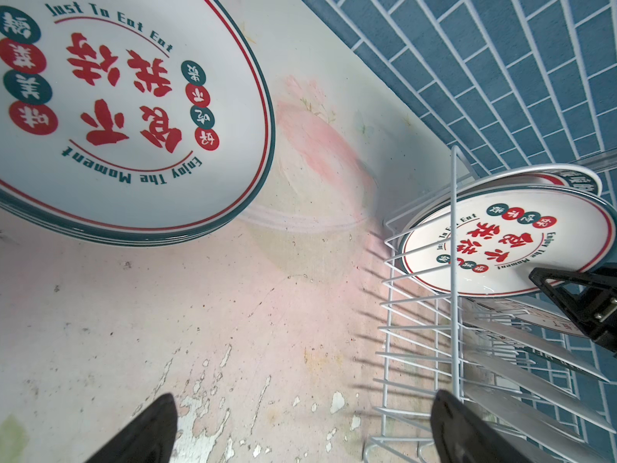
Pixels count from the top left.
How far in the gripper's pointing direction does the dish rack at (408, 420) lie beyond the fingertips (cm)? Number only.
14.6
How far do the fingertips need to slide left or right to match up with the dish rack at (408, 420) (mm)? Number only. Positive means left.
-141
